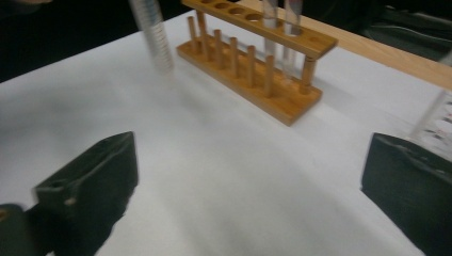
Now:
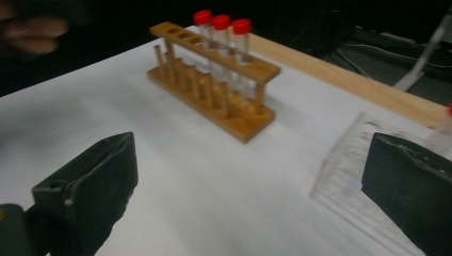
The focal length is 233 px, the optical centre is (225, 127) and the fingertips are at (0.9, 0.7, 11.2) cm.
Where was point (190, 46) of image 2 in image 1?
[228, 16]
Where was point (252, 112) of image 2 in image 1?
[296, 91]
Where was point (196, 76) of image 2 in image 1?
[234, 51]
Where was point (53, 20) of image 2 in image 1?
out of view
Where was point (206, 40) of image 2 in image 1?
[247, 9]
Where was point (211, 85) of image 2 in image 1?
[252, 61]
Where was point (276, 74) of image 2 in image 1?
[332, 46]
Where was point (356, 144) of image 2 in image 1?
[439, 127]
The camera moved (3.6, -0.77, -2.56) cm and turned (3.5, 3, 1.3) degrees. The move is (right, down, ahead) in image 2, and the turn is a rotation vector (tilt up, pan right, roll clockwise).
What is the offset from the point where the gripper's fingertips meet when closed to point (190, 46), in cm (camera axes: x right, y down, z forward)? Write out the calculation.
In image 1: (228, 16)
Lens distortion: small
Without the rotation = (228, 16) rotated by (-3.5, -3, -1.3) degrees = (214, 33)
Shift in x = 214 - 190 = 24 px
Pixels from centre = 214 - 225 = -11 px
Depth = (focal length * move right - pixels from centre * move ahead) / shift = (233 * 3.6 - (-11) * (-2.56)) / 24 = (838.8 - 28.16) / 24 = 810.64 / 24 = 33.8 cm
Right of the camera: about -5.2 cm
Down from the camera: about -11.9 cm
Offset = (right, down, depth) - fingertips = (-5.2, -11.9, 33.8) - (0.9, 0.7, 11.2) = (-6.1, -12.6, 22.6) cm
Between the fingers? no
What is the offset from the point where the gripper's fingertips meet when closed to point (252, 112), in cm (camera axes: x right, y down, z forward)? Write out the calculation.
In image 1: (296, 91)
Lens distortion: small
Without the rotation = (296, 91) rotated by (-3.5, -3, -1.3) degrees = (282, 104)
Shift in x = 282 - 252 = 30 px
Pixels from centre = 282 - 225 = 57 px
Depth = (focal length * move right - pixels from centre * move ahead) / shift = (233 * 3.6 - 57 * (-2.56)) / 30 = (838.8 - (-145.92)) / 30 = 984.72 / 30 = 32.8 cm
Right of the camera = (x - centre x) * depth / focal length = (252 - 225) * 32.8 / 233 = 3.8 cm
Down from the camera = (y - centre y) * depth / focal length = (112 - 127) * 32.8 / 233 = -2.1 cm
Offset = (right, down, depth) - fingertips = (3.8, -2.1, 32.8) - (0.9, 0.7, 11.2) = (2.9, -2.8, 21.6) cm
Between the fingers? no
